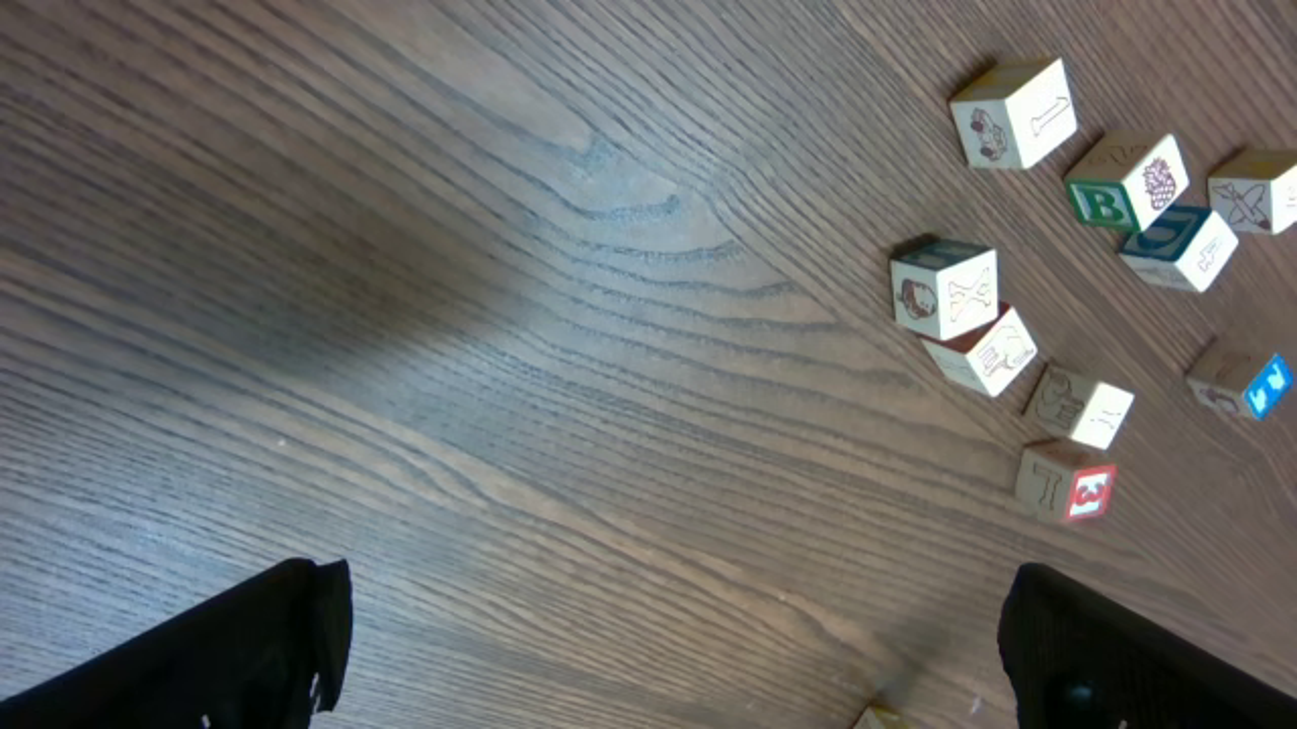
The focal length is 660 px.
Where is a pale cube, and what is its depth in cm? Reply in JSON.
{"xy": [1010, 110], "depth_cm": 24.2}
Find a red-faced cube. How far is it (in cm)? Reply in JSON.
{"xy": [1064, 474], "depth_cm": 32.9}
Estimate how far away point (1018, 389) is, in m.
0.334
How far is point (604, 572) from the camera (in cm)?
28.1
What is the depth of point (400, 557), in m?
0.247
